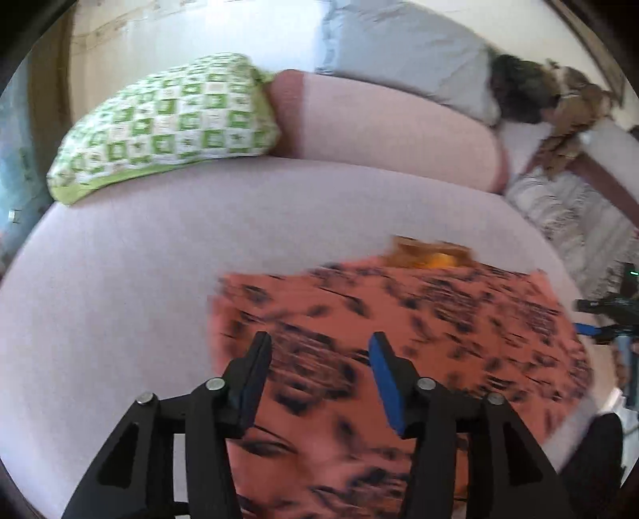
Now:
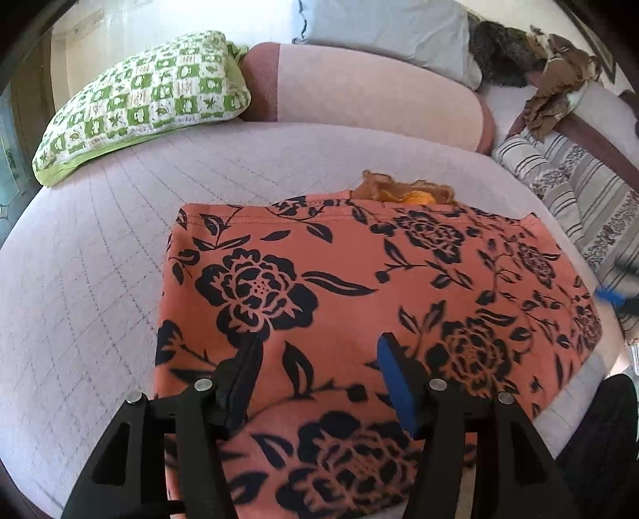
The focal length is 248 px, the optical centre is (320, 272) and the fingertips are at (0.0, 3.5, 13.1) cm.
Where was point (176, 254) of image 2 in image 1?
[224, 328]
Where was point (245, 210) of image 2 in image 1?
[285, 281]
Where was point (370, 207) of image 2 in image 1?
[398, 277]
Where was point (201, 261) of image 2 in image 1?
[250, 337]
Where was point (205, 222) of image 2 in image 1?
[249, 294]
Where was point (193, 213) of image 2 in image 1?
[238, 285]
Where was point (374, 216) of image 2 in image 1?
[402, 288]
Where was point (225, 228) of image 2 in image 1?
[268, 301]
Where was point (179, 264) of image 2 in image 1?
[229, 340]
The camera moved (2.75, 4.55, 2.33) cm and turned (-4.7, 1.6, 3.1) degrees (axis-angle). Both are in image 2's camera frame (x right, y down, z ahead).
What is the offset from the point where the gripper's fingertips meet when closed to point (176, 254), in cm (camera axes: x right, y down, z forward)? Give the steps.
Same point in image 1: (224, 328)
Lens distortion: too large to triangulate
Depth by eye ≈ 16.1 cm
Right of the camera ≈ -10.7 cm
Down from the camera ≈ -1.4 cm
Offset = (right, down, depth) − fingertips = (-10.7, -1.4, 16.1) − (0.0, 3.5, 13.1) = (-10.7, -4.9, 3.0) cm
Is that point where the fingertips would close? no
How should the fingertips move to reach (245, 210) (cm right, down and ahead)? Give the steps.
Same point in image 1: (285, 281)
Lens distortion: small
Corrected for the turn = (285, 281) rotated by (4.7, -1.6, -3.1) degrees = (278, 263)
Parallax in y = 263 − 210 = 53 px
Pixels from centre = 263 − 272 = -9 px
Depth = (focal length × move down − pixels from centre × move ahead) ÷ parallax = (248 × 4.55 − (-9) × 2.33) ÷ 53 = (1128.4 − (-20.97)) ÷ 53 = 1149.37 ÷ 53 = 21.7 cm
Right of the camera ≈ -7.0 cm
Down from the camera ≈ -5.8 cm
Offset = (right, down, depth) − fingertips = (-7.0, -5.8, 21.7) − (0.0, 3.5, 13.1) = (-7.0, -9.3, 8.6) cm
Is that point where the fingertips would close? no
